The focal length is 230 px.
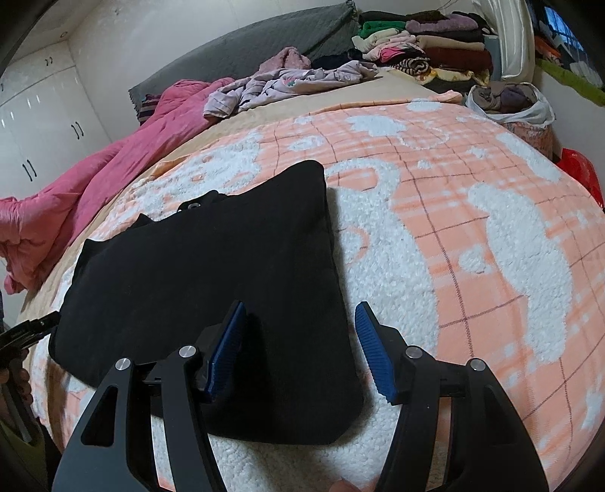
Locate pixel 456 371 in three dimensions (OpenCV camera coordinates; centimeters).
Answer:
(5.9, 4.6, 6.3)

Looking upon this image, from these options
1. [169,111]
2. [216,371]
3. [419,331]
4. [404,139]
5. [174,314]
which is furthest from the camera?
[169,111]

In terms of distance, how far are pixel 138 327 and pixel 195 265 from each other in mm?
76

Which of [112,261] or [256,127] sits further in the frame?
[256,127]

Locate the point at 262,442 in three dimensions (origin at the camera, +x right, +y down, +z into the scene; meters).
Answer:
(-0.021, 0.103, 0.090)

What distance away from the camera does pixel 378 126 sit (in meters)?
0.336

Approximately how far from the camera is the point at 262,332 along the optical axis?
12.8 cm

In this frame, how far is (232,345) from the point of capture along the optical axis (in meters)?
0.096

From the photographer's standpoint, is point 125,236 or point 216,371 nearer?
point 216,371

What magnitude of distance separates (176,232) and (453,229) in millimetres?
264

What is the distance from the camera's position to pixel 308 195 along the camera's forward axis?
19.6 cm

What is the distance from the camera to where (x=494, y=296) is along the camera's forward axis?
10.8 centimetres

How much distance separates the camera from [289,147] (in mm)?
356

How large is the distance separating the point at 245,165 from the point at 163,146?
2.080 feet

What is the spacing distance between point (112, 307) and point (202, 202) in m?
0.168

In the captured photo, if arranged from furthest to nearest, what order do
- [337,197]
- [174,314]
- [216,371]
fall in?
[337,197] → [174,314] → [216,371]

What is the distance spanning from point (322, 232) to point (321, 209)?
0.023 metres

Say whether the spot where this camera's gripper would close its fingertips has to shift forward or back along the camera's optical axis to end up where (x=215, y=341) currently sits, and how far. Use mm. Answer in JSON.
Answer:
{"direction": "back", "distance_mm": 44}

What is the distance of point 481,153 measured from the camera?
0.715 feet

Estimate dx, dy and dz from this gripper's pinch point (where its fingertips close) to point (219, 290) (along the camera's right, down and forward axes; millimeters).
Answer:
(-59, -7, 28)

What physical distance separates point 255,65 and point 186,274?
1.913 metres

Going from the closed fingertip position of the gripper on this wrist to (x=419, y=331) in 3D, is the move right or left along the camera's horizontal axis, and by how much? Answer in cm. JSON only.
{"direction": "right", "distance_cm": 6.5}

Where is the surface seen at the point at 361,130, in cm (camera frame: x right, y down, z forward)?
(9.9, -19.5, 33.7)

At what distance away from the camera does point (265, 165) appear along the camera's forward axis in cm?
32.5

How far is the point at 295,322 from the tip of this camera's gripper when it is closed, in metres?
0.007

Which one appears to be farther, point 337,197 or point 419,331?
point 337,197

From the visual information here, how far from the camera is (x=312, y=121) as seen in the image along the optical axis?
437mm
